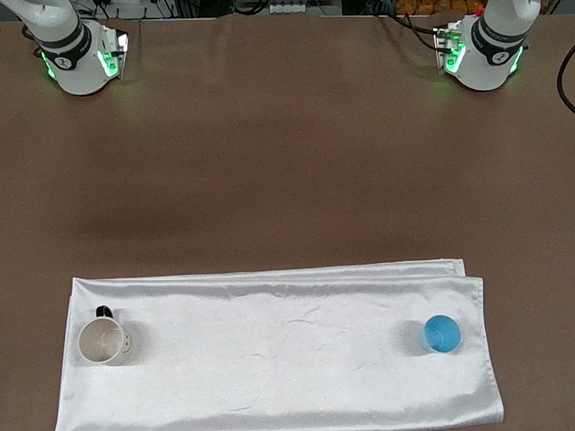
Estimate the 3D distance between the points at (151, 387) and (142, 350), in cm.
8.1
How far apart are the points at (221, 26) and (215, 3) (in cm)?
118.4
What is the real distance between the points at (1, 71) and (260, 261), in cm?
88.9
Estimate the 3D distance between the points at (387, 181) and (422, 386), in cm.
47.4
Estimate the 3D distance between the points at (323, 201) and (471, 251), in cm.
35.4
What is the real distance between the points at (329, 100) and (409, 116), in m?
0.206
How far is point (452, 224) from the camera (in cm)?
112.3
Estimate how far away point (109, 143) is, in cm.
122.8
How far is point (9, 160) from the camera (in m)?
1.210
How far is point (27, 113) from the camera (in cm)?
125.3
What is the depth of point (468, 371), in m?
1.006
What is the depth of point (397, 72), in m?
1.278
